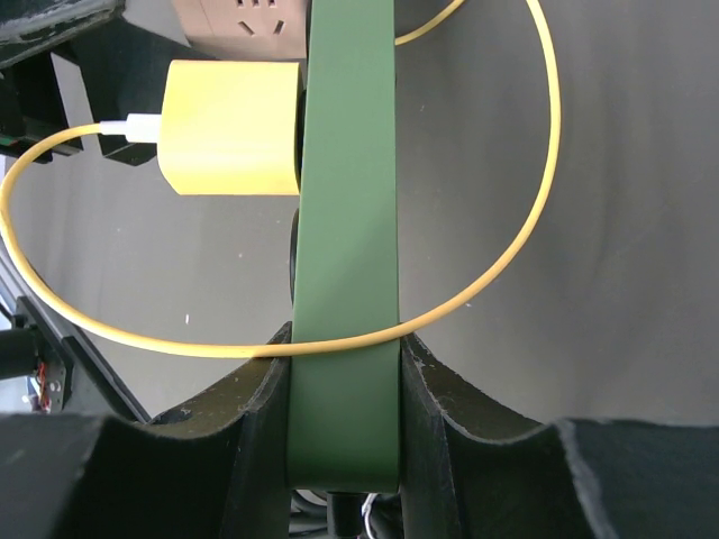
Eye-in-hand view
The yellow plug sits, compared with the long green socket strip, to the left in the photo.
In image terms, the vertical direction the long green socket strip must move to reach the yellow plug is up.
